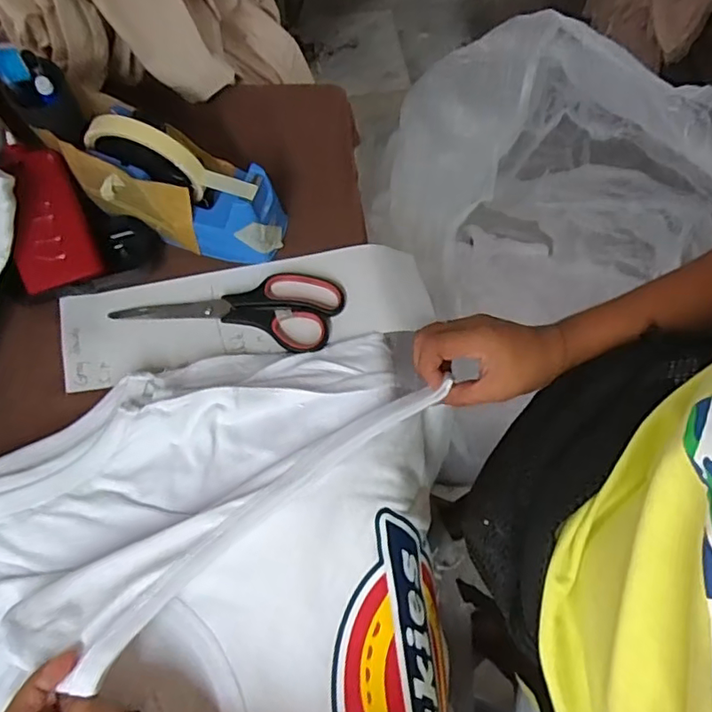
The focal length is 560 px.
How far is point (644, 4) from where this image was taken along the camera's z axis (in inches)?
42.64

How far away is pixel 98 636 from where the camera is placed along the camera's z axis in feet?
1.048

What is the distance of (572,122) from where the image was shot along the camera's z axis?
30.75 inches

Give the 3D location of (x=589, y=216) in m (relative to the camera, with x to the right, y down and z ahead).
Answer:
(0.290, -0.173, 0.688)

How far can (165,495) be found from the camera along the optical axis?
38.4 centimetres

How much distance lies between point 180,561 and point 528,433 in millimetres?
245

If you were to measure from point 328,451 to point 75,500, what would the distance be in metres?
0.176

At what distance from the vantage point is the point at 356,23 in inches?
56.33

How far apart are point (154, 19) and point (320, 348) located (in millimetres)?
283

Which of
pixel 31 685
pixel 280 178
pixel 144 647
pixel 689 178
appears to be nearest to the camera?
pixel 31 685

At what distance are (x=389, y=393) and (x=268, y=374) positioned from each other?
9.3cm

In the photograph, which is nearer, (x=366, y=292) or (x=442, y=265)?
(x=366, y=292)

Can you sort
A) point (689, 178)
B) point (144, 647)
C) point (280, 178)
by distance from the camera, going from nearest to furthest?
point (144, 647) < point (280, 178) < point (689, 178)

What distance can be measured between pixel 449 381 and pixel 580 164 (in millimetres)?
538

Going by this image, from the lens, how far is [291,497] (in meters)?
0.382

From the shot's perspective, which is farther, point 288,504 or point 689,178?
point 689,178

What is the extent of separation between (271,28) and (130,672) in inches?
23.97

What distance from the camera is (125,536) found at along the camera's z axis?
372mm

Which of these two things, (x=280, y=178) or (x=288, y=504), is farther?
(x=280, y=178)

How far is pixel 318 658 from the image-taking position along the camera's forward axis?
14.12 inches

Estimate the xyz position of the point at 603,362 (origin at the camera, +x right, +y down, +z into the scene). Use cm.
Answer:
(16.5, 0.4, 37.2)

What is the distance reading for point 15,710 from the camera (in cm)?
29.1

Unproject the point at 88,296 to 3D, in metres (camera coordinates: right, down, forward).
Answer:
(-0.214, -0.048, 0.445)
